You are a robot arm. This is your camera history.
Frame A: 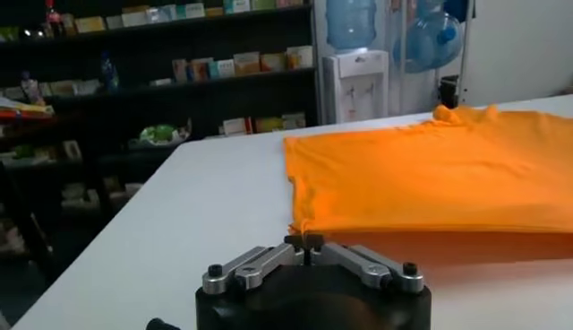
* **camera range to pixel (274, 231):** 1.1 ft
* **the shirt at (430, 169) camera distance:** 1.4 ft
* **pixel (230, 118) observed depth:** 6.5 ft
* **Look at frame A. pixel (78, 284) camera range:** 1.0 ft
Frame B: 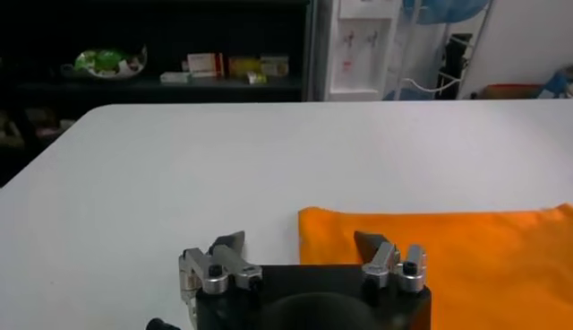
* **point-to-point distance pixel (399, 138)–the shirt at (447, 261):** 0.6 ft
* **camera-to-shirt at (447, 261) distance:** 0.7 ft
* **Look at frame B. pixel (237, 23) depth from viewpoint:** 5.0 ft
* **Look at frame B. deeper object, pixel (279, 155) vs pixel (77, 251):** pixel (279, 155)
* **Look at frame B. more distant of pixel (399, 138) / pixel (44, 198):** pixel (399, 138)
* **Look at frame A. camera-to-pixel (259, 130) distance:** 6.3 ft
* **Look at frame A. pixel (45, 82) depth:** 6.0 ft
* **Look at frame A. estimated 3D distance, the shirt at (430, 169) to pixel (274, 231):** 0.8 ft
